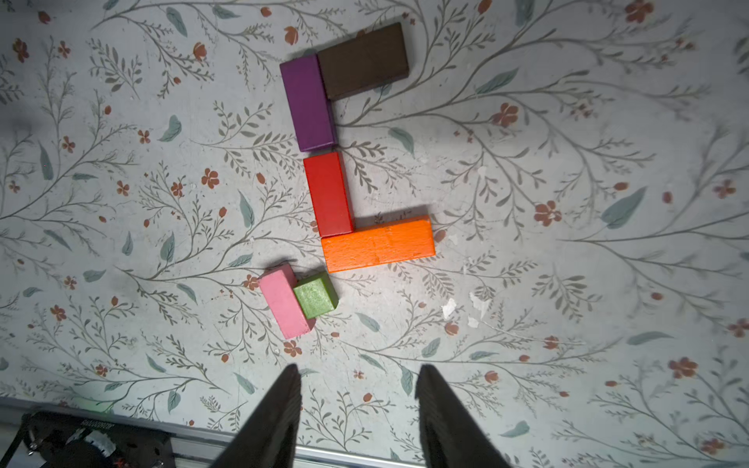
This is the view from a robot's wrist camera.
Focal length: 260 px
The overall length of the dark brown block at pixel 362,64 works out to 2.3 inches.
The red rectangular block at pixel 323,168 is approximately 1.1 inches in width.
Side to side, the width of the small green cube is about 1.3 inches.
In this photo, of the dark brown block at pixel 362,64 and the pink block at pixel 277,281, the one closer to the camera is the dark brown block.
